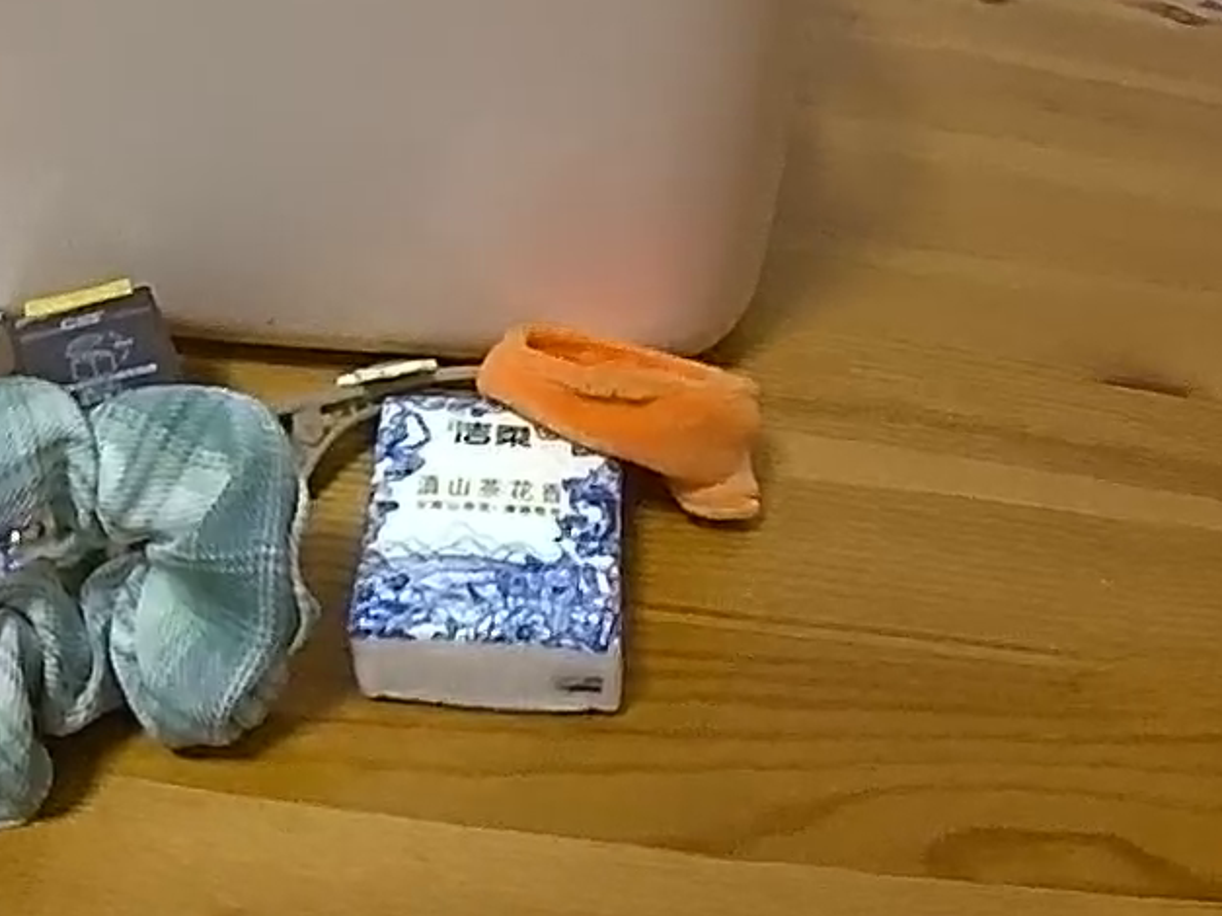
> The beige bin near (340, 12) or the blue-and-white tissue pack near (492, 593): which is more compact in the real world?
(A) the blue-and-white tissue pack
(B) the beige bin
(A)
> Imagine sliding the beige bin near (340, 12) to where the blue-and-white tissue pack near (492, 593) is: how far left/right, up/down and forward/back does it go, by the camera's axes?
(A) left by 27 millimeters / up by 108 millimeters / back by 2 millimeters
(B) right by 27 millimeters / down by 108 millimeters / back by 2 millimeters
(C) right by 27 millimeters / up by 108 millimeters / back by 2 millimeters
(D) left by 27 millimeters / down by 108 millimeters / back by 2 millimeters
(B)
